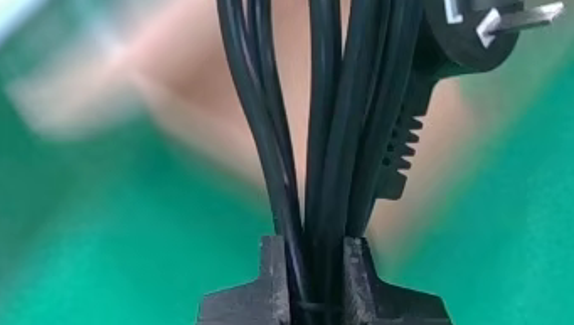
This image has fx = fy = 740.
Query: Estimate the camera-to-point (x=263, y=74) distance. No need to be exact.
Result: 17 centimeters.
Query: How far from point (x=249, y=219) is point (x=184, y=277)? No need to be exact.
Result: 6 centimeters.
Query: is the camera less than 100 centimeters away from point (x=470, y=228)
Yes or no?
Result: Yes.
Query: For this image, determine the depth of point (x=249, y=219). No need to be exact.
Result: 49 centimeters.
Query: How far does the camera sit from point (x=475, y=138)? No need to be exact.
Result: 50 centimeters.
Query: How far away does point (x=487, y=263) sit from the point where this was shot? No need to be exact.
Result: 45 centimeters.
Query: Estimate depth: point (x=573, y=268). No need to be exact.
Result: 43 centimeters.
